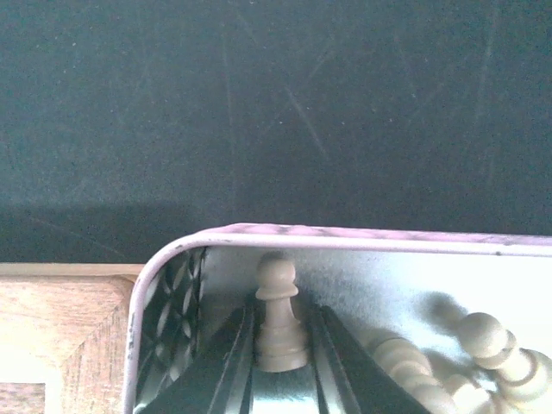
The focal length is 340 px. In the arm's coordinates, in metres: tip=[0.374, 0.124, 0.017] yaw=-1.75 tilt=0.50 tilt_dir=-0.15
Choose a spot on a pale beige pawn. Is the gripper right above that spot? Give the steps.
Pale beige pawn: pixel (522, 370)
Where the gripper would land: (282, 325)
Gap right in the image: about 0.059 m
Gap up in the image: about -0.009 m
Image right, in the arm's axes = (cos(yaw), sin(yaw)) = (cos(-1.75), sin(-1.75)) = (-0.178, -0.984)
Image up, in the arm's axes = (-sin(yaw), cos(yaw)) = (0.984, -0.178)
Move = gap right * image right + gap up * image up = 0.059 * (-0.178, -0.984) + (-0.009) * (0.984, -0.178) = (-0.019, -0.056) m
New position = tip + move = (0.374, 0.124) + (-0.019, -0.056) = (0.355, 0.068) m
Distance to move = sqrt((-0.019)^2 + (-0.056)^2) = 0.059 m
Lined up (within 0.02 m)? 0.059 >= 0.02, so no
